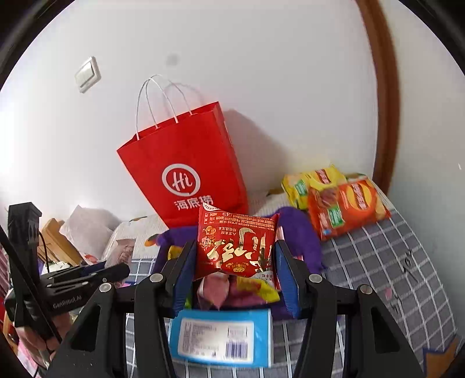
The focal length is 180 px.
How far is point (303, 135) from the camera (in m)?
0.431
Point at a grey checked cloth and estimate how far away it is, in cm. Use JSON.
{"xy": [381, 255], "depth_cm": 25.5}
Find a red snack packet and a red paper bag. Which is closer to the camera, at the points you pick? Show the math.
Red snack packet: pixel (234, 244), depth ≈ 10.5 cm
Red paper bag: pixel (181, 162), depth ≈ 33.3 cm
Depths: 10.5 < 33.3
Closer: red snack packet
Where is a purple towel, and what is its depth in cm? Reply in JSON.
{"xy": [302, 240], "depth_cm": 31.5}
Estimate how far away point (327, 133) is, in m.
0.424
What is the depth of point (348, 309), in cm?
5.7
